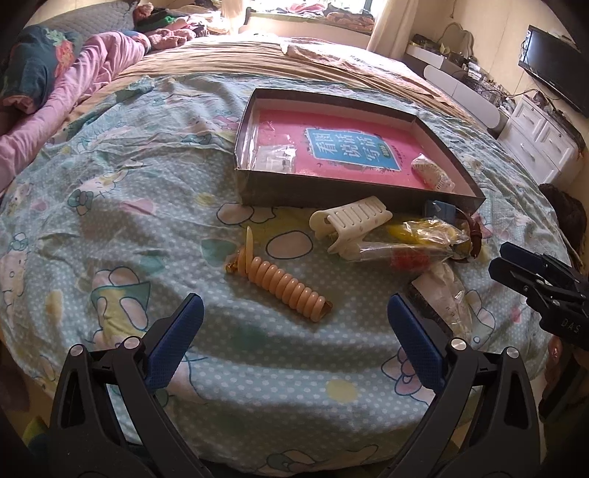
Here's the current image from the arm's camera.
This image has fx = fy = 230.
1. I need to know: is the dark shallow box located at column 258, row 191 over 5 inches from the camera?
yes
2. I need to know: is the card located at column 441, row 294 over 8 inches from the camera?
no
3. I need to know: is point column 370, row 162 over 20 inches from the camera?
no
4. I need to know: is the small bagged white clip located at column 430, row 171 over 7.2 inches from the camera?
yes
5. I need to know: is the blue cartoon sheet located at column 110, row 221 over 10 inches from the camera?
no
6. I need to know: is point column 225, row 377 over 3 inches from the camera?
yes
